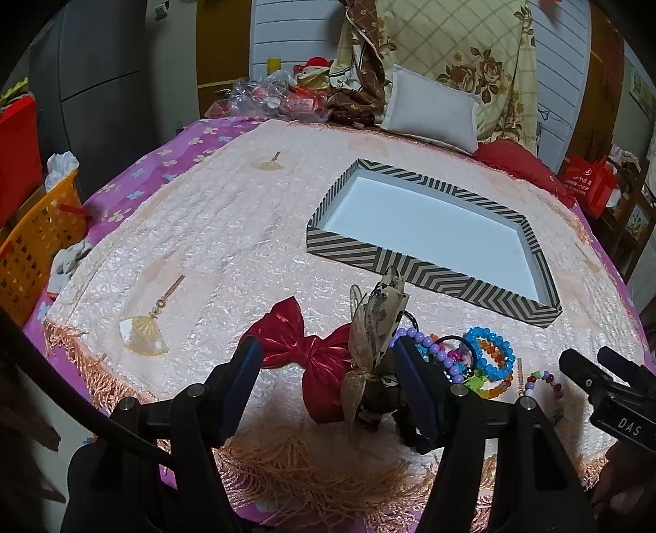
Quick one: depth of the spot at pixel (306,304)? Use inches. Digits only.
9.5
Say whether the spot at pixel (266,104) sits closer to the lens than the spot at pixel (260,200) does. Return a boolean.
false
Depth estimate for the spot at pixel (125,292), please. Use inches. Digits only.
8.8
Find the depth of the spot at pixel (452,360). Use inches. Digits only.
7.4
